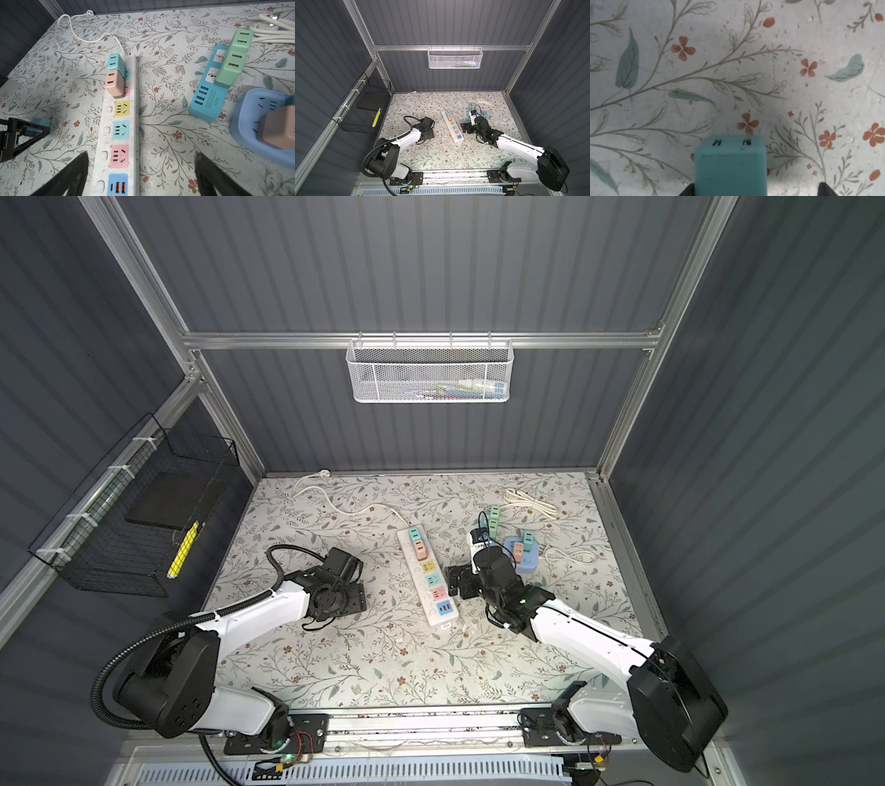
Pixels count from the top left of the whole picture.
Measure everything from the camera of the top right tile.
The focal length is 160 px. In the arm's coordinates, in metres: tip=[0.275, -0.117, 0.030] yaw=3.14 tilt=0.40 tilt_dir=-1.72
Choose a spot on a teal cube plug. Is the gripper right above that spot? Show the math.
Teal cube plug: pixel (730, 180)
Spot straight below the gripper: (756, 193)
Error right in the picture ≈ -0.014 m
Error up in the picture ≈ 0.012 m
Picture right, in the arm's axes = (cos(yaw), sin(yaw)) = (cos(3.14), sin(3.14)) = (-1.000, 0.002)
Picture up, in the arm's axes = (-sin(yaw), cos(yaw)) = (-0.002, -1.000)
Move = error right × picture right + error up × picture up = -0.014 × (-1.000, 0.002) + 0.012 × (-0.002, -1.000) = (0.014, -0.012) m
New position = tip + move = (0.275, -0.117) + (0.014, -0.012) = (0.289, -0.129) m
Distance to move = √(0.014² + (-0.012)²) = 0.018 m
Lined up (within 0.02 m)? 0.018 < 0.02, so yes
